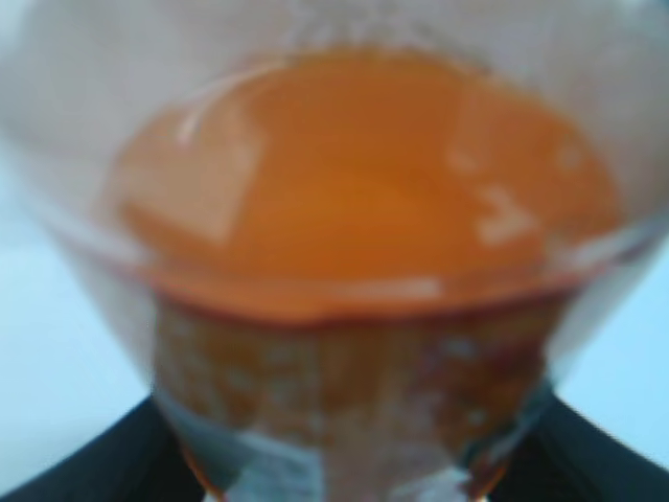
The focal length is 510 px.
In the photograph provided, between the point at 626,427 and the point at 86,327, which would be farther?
the point at 86,327

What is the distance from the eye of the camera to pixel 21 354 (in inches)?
7.87

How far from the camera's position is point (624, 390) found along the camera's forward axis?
180 millimetres

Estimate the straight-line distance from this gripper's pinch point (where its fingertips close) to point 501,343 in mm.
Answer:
112

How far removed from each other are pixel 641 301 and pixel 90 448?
198mm

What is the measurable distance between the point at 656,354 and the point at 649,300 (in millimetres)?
23

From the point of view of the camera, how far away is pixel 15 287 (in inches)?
8.64

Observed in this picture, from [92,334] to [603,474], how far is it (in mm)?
188

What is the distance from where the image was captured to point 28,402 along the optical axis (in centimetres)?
18.8

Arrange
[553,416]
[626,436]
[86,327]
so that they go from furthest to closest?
[86,327], [626,436], [553,416]

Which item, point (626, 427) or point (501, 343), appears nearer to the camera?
point (626, 427)

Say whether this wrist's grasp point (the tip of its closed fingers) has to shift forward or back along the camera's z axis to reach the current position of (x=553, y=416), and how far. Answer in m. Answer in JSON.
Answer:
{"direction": "back", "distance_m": 0.033}

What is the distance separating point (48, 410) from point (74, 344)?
1.01 inches

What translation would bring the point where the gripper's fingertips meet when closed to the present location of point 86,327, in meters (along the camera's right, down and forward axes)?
(-0.101, 0.006, 0.086)

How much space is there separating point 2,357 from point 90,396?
4.2cm

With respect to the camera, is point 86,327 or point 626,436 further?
point 86,327

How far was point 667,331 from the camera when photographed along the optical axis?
0.632 ft

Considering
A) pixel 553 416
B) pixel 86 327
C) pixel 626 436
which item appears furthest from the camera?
pixel 86 327

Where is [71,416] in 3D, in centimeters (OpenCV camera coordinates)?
(-9.3, 6.5, 18.3)

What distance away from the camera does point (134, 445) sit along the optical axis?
80 millimetres

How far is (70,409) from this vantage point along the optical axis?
7.29 inches

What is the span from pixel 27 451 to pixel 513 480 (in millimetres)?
162

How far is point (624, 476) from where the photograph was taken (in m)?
0.071

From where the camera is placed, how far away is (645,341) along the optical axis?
190 millimetres

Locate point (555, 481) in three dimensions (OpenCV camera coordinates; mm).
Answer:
(33, 37, 77)

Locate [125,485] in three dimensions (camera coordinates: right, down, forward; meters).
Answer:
(-0.028, 0.034, 0.069)

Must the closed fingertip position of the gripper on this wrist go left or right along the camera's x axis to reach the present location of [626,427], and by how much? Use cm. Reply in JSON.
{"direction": "right", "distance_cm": 9.5}
